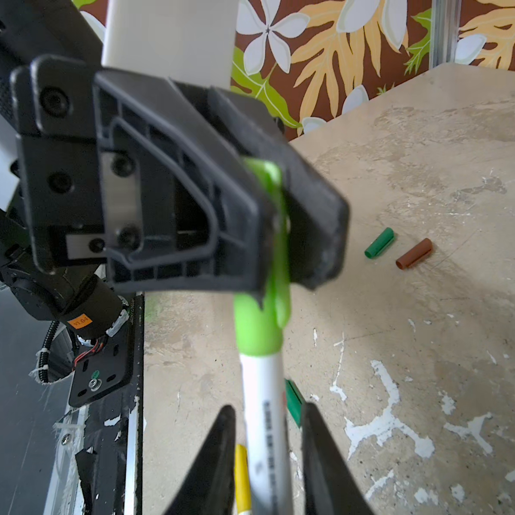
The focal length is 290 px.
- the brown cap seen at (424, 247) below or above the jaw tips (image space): Above.
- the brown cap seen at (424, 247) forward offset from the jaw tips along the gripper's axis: 21.1 cm.
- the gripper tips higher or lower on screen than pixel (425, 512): Higher.
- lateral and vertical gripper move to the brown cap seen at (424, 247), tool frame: 17.0 cm to the right; 4.2 cm down.
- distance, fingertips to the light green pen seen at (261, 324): 4.9 cm.
